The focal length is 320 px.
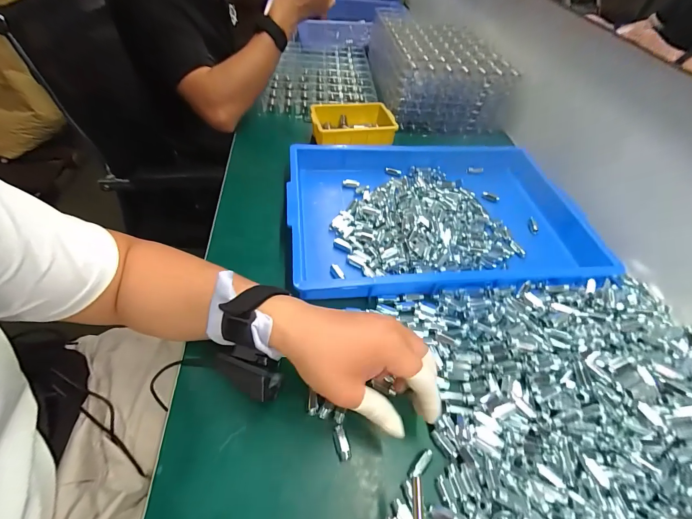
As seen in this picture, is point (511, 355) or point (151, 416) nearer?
point (511, 355)

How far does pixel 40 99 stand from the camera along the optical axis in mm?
1473

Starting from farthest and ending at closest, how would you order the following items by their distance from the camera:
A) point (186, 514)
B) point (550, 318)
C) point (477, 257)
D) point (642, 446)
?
point (477, 257) → point (550, 318) → point (642, 446) → point (186, 514)

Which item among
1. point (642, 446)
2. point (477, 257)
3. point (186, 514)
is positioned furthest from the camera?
point (477, 257)

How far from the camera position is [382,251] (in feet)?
1.419

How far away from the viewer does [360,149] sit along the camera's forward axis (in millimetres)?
551

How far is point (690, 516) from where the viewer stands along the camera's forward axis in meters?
0.266

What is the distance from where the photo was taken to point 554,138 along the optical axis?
64.1 cm

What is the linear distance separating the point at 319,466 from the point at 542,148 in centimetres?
69.9

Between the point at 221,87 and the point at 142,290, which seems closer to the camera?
the point at 142,290

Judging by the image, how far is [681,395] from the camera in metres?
0.316

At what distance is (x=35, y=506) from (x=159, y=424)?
128mm

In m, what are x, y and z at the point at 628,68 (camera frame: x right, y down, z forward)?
(0.420, -0.284, 0.483)

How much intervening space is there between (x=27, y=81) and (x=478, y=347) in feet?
6.849

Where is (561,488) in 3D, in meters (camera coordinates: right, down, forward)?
(0.187, 0.198, 0.280)

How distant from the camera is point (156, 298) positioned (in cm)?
31.4

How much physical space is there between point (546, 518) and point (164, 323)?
379mm

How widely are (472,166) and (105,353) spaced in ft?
2.100

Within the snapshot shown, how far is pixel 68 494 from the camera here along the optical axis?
1.060 ft

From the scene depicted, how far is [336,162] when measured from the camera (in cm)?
55.8

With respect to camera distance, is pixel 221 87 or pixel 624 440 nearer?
pixel 624 440

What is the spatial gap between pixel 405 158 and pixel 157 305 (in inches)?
17.36

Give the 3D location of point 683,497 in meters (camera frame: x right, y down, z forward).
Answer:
(0.286, 0.201, 0.274)
